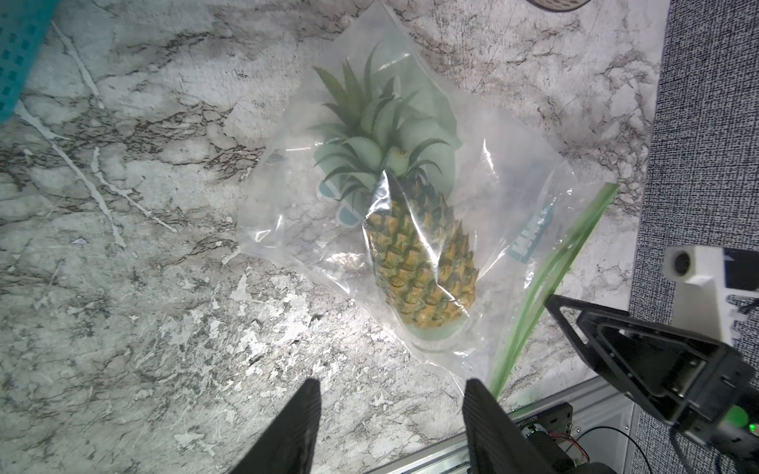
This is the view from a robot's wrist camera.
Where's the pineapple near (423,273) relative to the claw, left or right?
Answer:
Horizontally, the pineapple near (423,273) is offset from the gripper to the right.
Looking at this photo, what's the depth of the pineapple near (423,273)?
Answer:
As far as I can tell, the pineapple near (423,273) is 23.0cm from the camera.
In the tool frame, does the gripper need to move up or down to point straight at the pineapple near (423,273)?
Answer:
In gripper coordinates, the vertical direction toward the pineapple near (423,273) is down.
